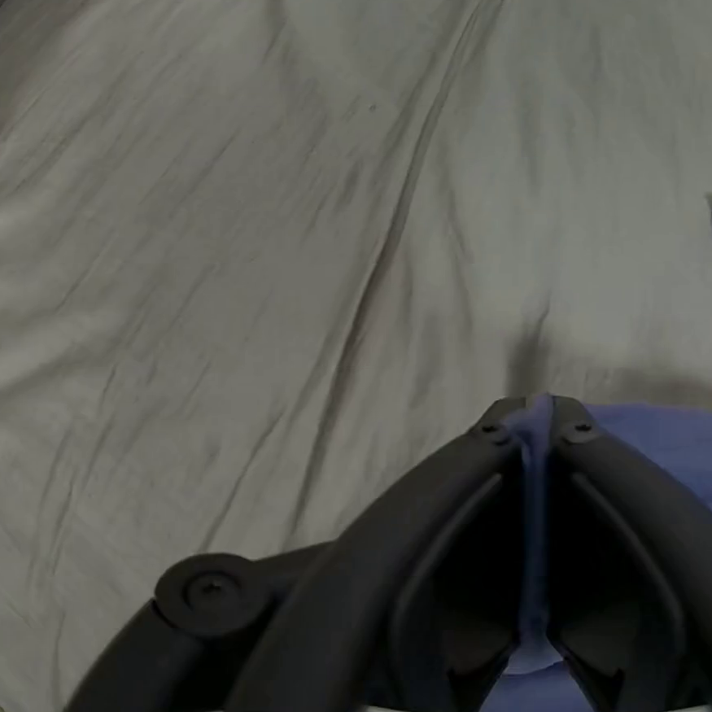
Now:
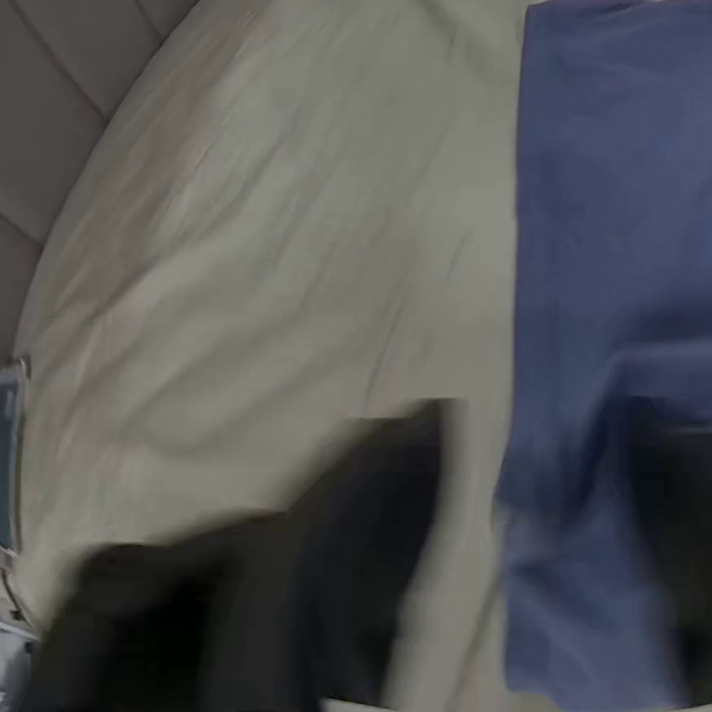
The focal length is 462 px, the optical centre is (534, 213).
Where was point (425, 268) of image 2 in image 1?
[167, 290]
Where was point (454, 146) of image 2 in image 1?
[229, 164]
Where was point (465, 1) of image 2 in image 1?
out of view
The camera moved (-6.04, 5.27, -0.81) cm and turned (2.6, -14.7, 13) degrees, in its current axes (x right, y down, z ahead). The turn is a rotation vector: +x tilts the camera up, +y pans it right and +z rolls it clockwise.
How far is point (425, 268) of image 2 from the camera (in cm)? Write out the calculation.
Same point in image 1: (167, 290)
Lens distortion: too large to triangulate
Depth ≈ 21.7 cm
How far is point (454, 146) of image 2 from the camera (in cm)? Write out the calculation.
Same point in image 1: (229, 164)
Lens distortion: too large to triangulate
Depth ≈ 25.7 cm
